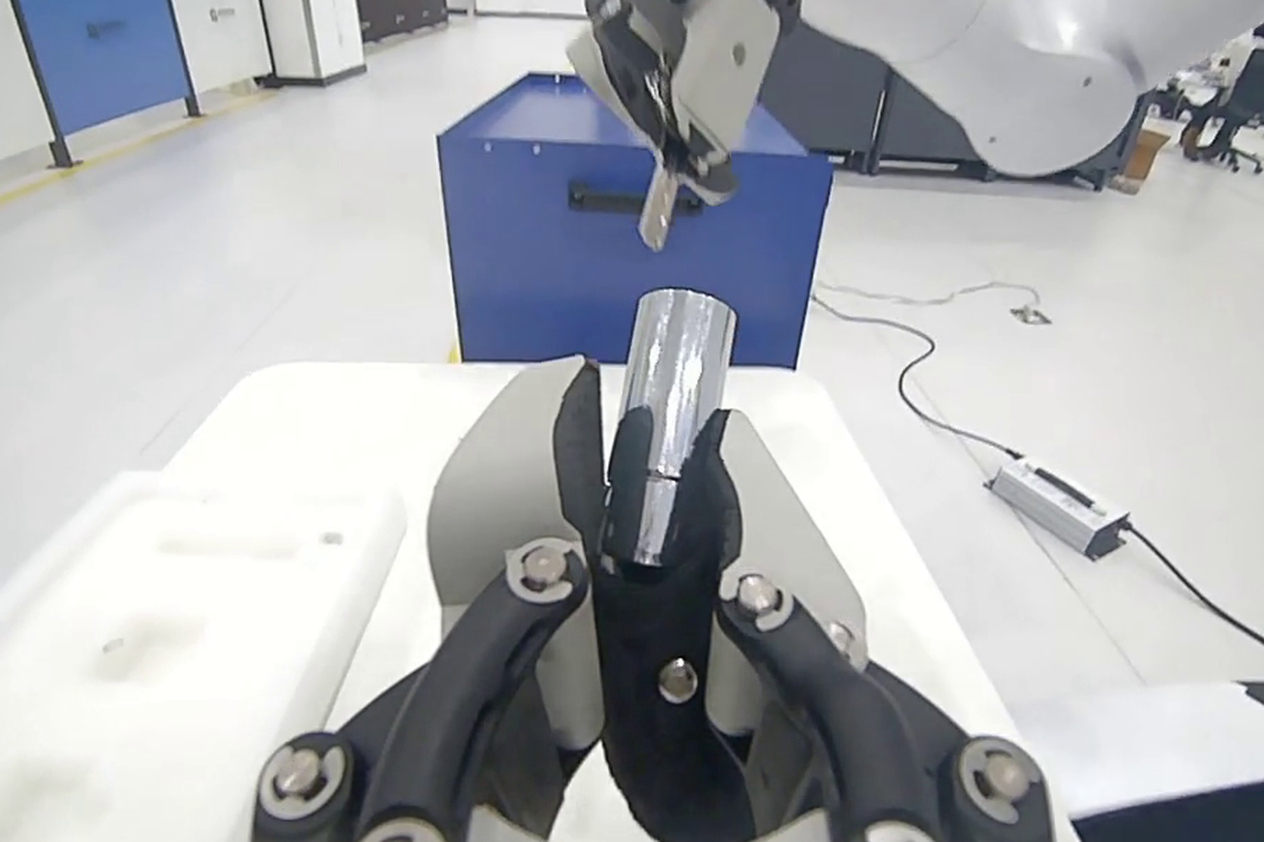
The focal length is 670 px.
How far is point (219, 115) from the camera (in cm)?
485.3
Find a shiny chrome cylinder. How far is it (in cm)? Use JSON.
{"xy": [681, 339], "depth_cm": 12.0}
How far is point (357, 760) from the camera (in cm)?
7.4
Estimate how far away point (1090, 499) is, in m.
1.487
